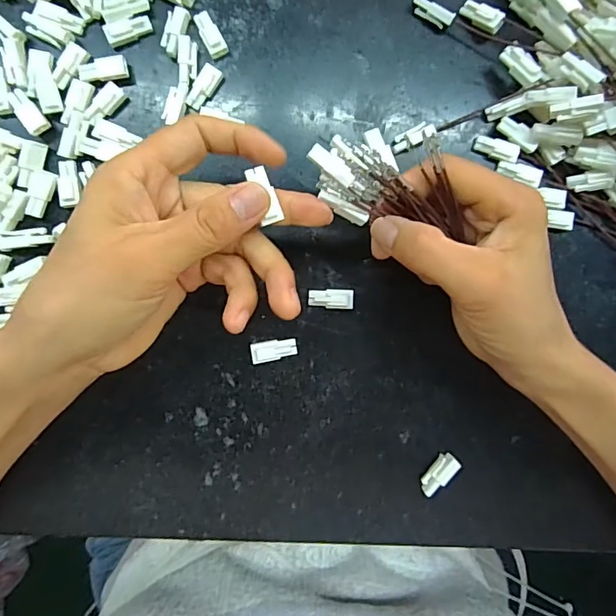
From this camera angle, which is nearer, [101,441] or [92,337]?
[92,337]

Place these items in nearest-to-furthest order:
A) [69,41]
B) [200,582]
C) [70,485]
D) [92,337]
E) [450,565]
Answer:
[92,337] < [69,41] < [70,485] < [200,582] < [450,565]

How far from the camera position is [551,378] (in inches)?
8.74

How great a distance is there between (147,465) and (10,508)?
0.072 m

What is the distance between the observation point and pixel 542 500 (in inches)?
11.51

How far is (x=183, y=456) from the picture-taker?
0.917ft

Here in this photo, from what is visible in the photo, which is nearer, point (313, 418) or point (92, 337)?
point (92, 337)

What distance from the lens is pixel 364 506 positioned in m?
0.286

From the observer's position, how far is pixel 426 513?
11.27 inches

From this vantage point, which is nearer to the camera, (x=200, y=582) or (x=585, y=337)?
(x=585, y=337)

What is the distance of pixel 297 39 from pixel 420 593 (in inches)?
14.26

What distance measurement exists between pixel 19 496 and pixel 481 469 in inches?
10.09

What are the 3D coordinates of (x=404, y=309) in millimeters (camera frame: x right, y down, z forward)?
(56, 0, 273)

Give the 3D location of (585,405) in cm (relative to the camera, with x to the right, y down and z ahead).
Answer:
(13.3, 4.5, 22.8)

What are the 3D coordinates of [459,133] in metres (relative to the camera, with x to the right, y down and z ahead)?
(0.090, -0.104, 0.266)

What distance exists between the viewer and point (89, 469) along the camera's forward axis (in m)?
0.279

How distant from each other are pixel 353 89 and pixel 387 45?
0.034 meters

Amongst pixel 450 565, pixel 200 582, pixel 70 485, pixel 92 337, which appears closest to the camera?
pixel 92 337

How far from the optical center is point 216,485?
28.1 cm

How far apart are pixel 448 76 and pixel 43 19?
0.227 metres

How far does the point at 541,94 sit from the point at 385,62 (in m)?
0.089

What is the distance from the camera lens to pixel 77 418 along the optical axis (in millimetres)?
277

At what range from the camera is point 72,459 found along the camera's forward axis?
279mm
